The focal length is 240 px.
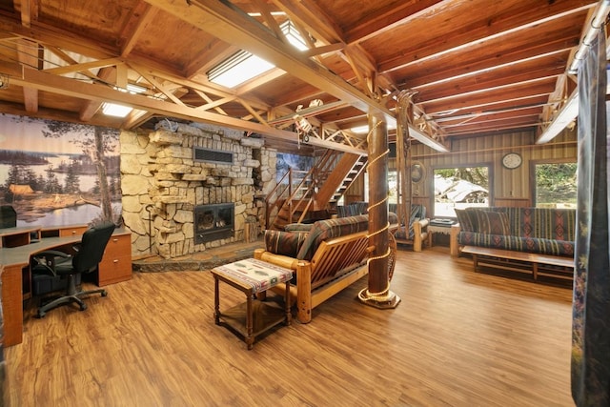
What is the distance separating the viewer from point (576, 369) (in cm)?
142

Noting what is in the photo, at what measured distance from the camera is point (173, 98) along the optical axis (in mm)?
2900

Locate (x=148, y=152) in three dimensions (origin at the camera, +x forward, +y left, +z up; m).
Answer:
(4.89, 3.16, 1.02)

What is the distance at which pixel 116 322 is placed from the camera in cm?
270

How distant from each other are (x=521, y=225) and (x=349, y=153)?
417cm

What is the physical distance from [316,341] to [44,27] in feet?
12.2

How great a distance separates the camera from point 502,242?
14.7 ft

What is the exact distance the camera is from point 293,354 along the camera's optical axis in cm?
220

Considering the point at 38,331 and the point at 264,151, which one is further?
the point at 264,151

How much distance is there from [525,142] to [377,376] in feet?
22.3

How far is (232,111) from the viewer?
15.4 feet

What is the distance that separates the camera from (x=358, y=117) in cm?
495

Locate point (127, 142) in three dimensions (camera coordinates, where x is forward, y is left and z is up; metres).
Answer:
(4.67, 3.42, 1.17)

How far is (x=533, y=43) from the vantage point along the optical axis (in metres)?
2.44

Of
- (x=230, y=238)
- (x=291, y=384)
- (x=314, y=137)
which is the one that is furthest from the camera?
(x=230, y=238)

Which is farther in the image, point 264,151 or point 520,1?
point 264,151

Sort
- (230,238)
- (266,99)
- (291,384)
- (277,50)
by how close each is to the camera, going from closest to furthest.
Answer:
(277,50) < (291,384) < (266,99) < (230,238)

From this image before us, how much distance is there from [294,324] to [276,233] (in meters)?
1.10

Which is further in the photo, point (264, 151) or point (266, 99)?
point (264, 151)

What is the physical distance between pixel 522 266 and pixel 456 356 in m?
3.11

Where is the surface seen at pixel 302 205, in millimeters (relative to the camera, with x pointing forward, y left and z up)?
(7277, 71, -57)

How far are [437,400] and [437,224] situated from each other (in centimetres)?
518

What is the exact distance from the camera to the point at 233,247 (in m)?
5.47
